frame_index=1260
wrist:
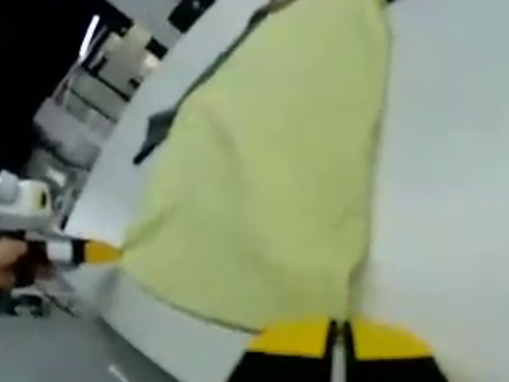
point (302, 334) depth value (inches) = 4
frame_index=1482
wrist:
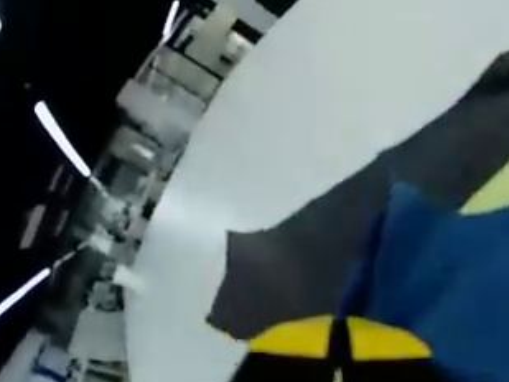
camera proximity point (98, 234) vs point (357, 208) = point (357, 208)
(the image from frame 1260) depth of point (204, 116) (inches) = 15
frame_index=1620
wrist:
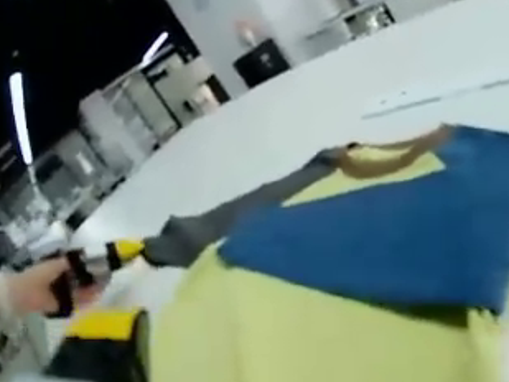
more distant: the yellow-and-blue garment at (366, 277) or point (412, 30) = point (412, 30)
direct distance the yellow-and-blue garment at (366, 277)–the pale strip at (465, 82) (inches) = 12
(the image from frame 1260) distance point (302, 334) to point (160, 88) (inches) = 37
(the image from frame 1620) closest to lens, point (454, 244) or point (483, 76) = point (454, 244)
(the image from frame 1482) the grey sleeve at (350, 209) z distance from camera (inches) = 9
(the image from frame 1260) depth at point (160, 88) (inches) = 37
